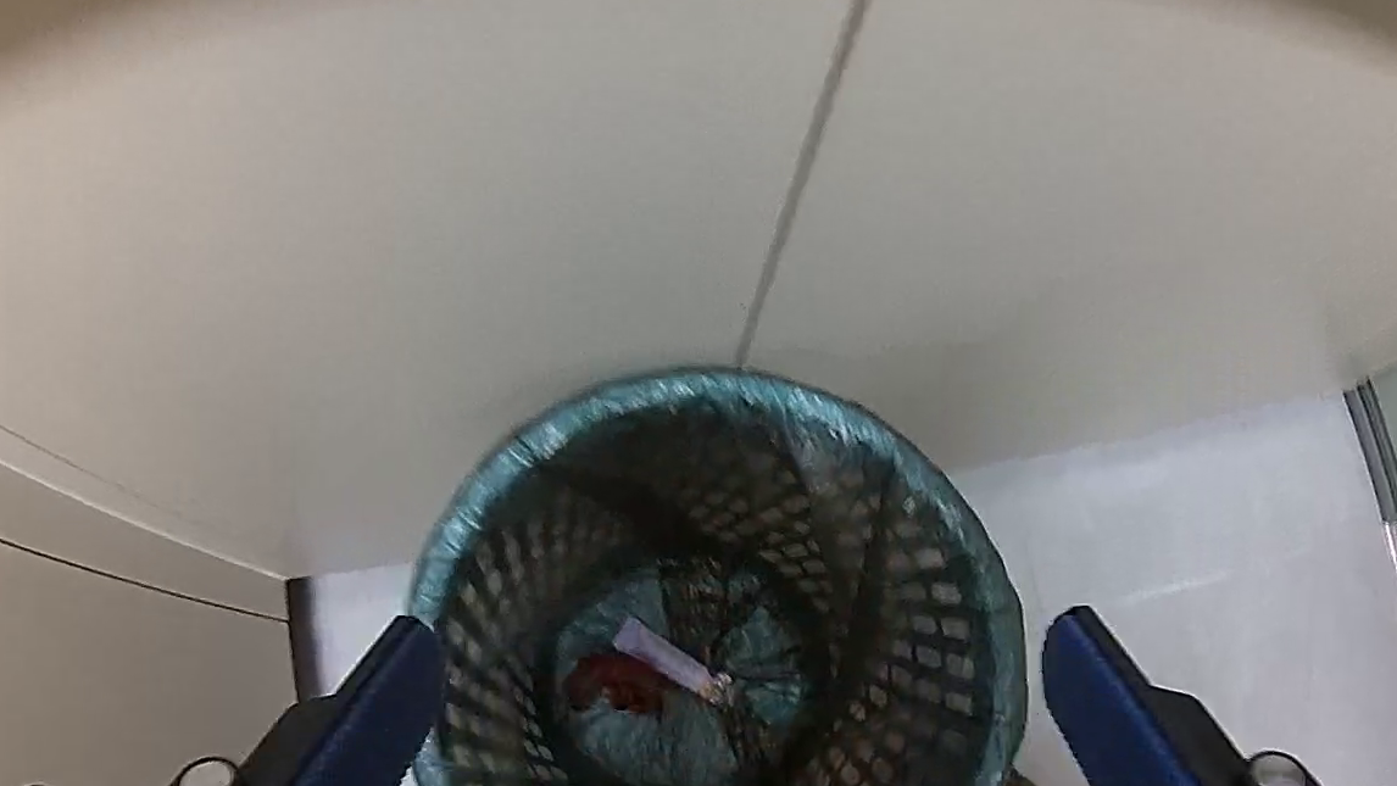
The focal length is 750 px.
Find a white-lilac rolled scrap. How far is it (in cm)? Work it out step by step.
Pixel: (674, 664)
Edges: (618, 629), (731, 695)
Size in the image = √((731 − 618)² + (695 − 629)²) = 131 px
Actual size ≈ 9.6 cm
Depth = focal length × actual size ÷ size in the image = 750 × 9.6 ÷ 131 = 55.0 cm
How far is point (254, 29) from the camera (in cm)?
12.7
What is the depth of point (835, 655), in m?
0.467
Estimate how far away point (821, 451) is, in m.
0.364
